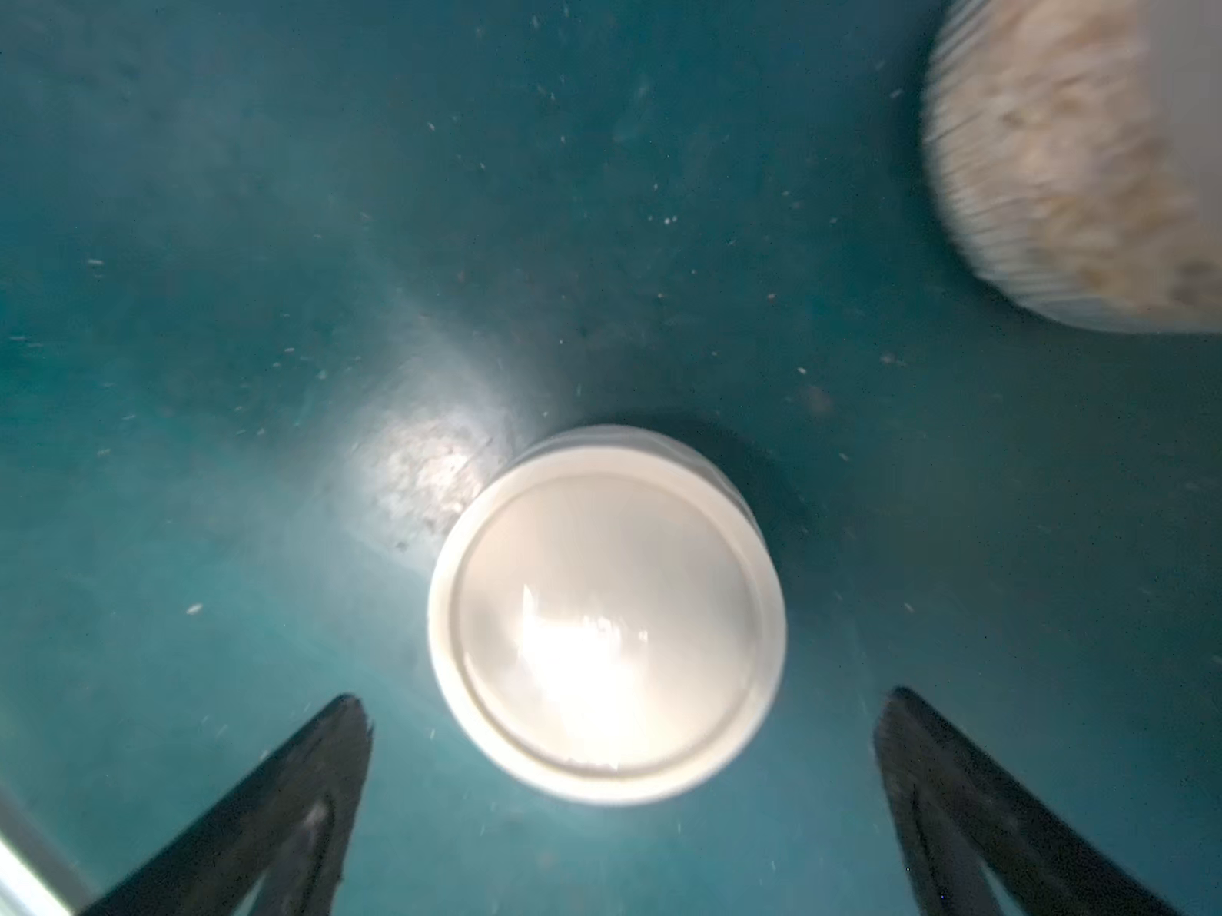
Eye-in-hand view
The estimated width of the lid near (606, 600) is 77 millimeters.
